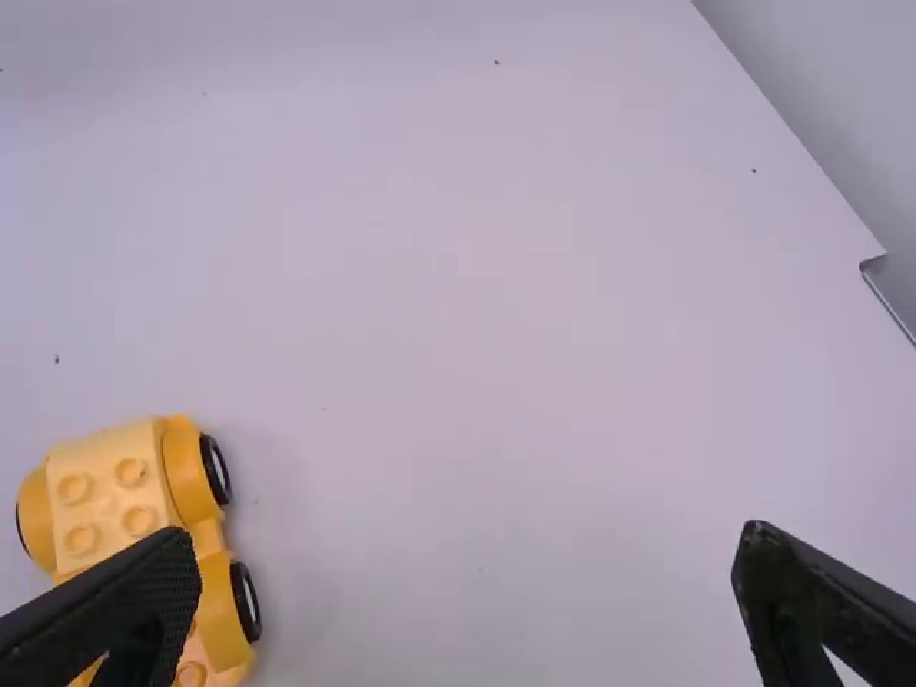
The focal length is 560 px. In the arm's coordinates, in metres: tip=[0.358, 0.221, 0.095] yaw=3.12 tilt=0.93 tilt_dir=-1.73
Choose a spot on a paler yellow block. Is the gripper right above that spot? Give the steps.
Paler yellow block: at (103, 490)
Spot straight below the gripper: (400, 598)
Gap right in the picture ≈ -0.097 m
Gap up in the picture ≈ 0.027 m
Picture right, in the arm's axes = (cos(yaw), sin(yaw)) = (cos(3.12), sin(3.12)) = (-1.000, 0.022)
Picture up, in the arm's axes = (-sin(yaw), cos(yaw)) = (-0.022, -1.000)
Move = gap right × picture right + gap up × picture up = -0.097 × (-1.000, 0.022) + 0.027 × (-0.022, -1.000) = (0.096, -0.029) m
Target = tip + move = (0.358, 0.221) + (0.096, -0.029) = (0.454, 0.192) m
Distance to move = √(0.096² + (-0.029)²) = 0.100 m
Lined up (within 0.02 m)? 0.100 ≥ 0.02, so no
